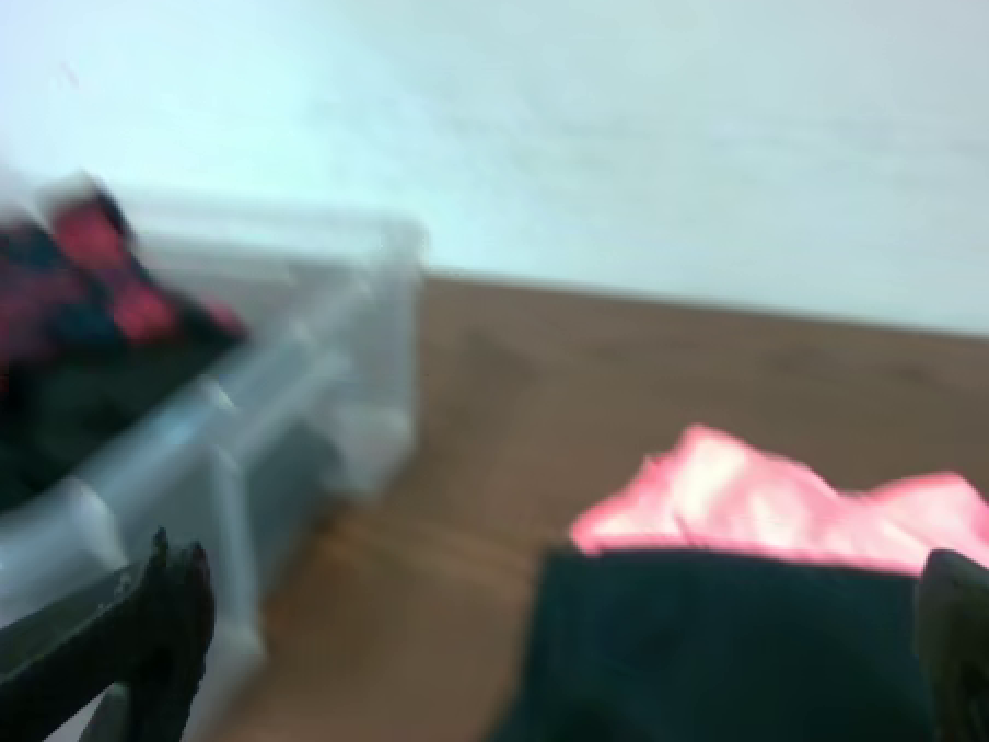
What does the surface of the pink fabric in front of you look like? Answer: Shiny and wrinkled
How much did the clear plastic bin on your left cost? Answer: I can't tell what the bin cost from a photo.
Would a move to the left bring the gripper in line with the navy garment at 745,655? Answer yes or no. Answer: No.
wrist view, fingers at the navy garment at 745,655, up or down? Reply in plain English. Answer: Down, toward the navy garment at 745,655.
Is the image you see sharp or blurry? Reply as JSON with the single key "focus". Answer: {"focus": "blurry"}
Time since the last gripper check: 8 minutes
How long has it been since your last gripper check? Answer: 8 minutes
